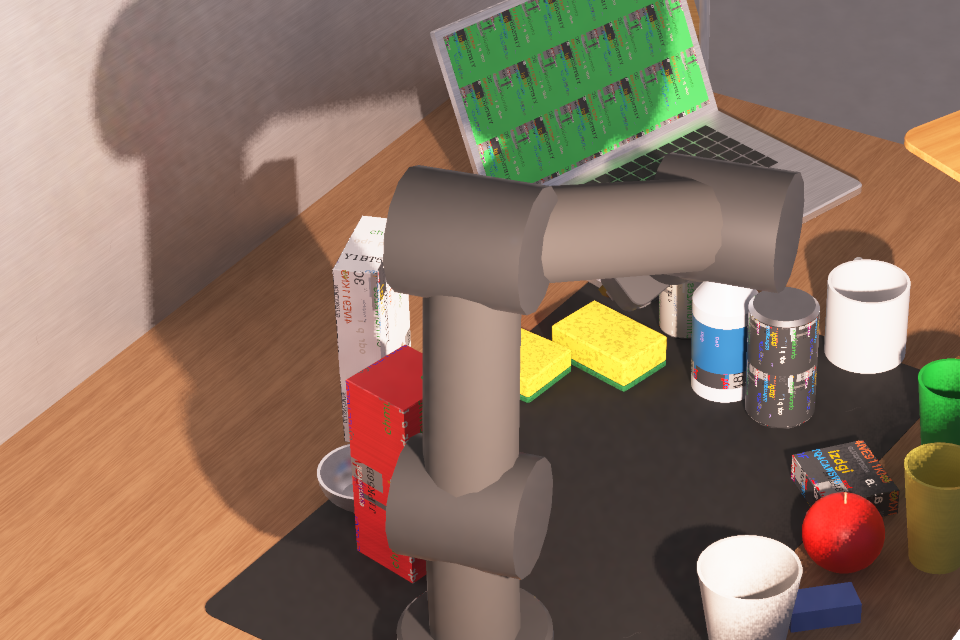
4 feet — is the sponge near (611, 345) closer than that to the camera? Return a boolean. False
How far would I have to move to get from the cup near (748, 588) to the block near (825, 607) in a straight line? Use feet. 0.2 feet.
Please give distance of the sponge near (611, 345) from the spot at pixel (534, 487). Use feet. 1.5 feet.
